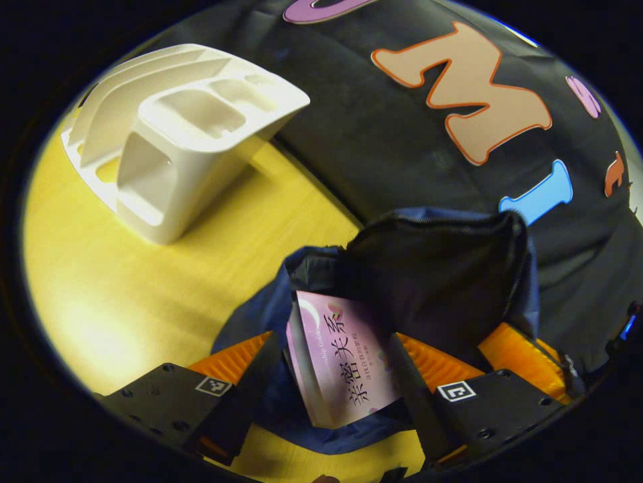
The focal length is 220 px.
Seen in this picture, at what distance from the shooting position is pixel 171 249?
0.179 meters

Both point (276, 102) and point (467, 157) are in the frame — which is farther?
point (467, 157)

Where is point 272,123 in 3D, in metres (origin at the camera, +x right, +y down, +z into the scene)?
(-0.053, -0.137, 0.186)

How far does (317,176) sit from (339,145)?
0.108m

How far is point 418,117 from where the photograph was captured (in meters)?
0.312

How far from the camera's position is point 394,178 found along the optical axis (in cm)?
42.5

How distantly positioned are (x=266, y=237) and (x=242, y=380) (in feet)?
0.771

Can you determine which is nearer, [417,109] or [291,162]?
[417,109]

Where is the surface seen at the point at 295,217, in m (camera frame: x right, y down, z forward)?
(-0.047, -0.049, 0.374)

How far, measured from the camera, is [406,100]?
11.50 inches

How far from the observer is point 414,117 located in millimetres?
315

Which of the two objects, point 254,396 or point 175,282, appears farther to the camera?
point 175,282

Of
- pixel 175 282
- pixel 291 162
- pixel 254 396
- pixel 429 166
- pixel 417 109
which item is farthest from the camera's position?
pixel 291 162

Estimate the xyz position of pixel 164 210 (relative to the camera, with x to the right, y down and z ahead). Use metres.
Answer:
(-0.135, -0.030, 0.146)

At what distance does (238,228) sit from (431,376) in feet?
0.873

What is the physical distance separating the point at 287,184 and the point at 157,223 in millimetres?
298

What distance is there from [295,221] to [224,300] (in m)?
0.207

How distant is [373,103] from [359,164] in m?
0.153

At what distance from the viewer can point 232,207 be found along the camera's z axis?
0.919ft

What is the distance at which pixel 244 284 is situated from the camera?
22.2cm

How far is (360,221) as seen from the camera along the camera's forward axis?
1.767ft

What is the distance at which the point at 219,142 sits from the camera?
0.407 feet

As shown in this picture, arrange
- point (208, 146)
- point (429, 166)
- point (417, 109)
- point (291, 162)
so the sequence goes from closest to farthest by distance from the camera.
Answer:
point (208, 146), point (417, 109), point (429, 166), point (291, 162)
